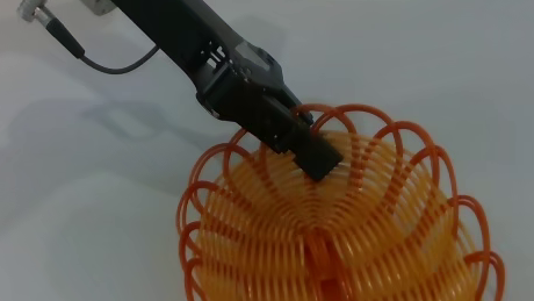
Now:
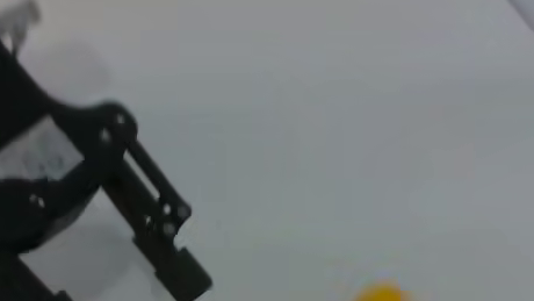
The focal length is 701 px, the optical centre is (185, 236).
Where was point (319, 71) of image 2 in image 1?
[288, 6]
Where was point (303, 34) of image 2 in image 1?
out of view
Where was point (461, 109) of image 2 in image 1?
[406, 8]
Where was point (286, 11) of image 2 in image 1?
out of view
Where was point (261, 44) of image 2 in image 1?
out of view
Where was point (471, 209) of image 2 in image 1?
[419, 65]
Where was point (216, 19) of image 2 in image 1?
out of view
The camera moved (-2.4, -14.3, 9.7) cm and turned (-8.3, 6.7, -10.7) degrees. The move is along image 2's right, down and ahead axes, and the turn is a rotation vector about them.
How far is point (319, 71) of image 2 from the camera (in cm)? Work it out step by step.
Same point in image 1: (288, 6)
Lens distortion: small
Without the rotation = (288, 6) rotated by (8.3, -6.7, 10.7) degrees = (261, -91)
Shift in y = -91 - 71 = -162 px
Pixels from centre = -91 - 236 = -327 px
Depth = (focal length × move down - pixels from centre × move ahead) / shift = (701 × (-14.3) - (-327) × 9.7) / (-162) = (-10024.3 - (-3171.9)) / (-162) = -6852.4 / (-162) = 42.3 cm
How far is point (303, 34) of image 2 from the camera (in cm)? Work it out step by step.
Same point in image 1: out of view, so can't triangulate
Depth by eye ≈ 44.4 cm
